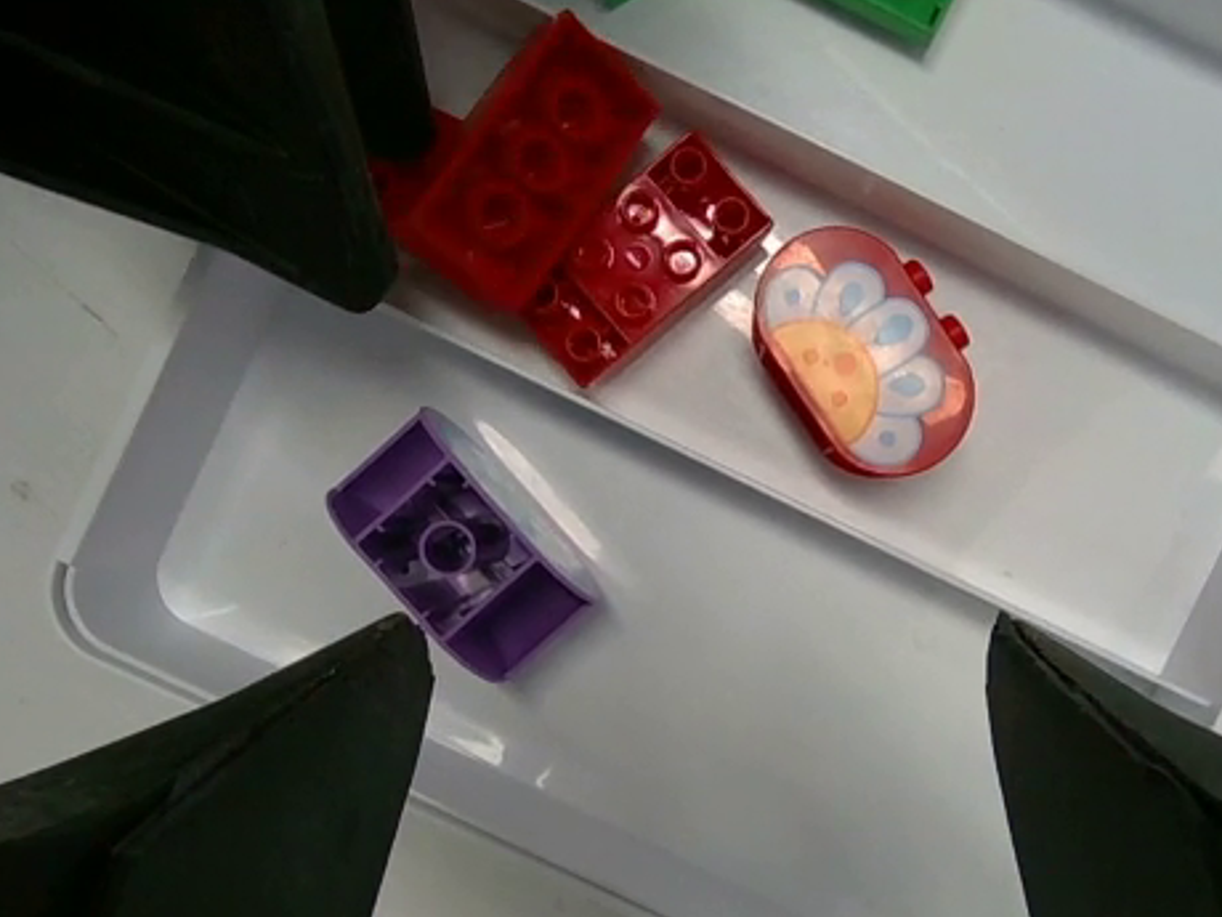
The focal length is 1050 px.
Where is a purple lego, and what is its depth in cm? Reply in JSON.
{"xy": [434, 511], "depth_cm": 24.1}
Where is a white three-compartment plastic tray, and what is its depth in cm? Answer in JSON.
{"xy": [1154, 174], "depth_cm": 27.7}
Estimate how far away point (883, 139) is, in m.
0.276
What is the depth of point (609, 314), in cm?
25.8
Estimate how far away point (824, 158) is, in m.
0.260
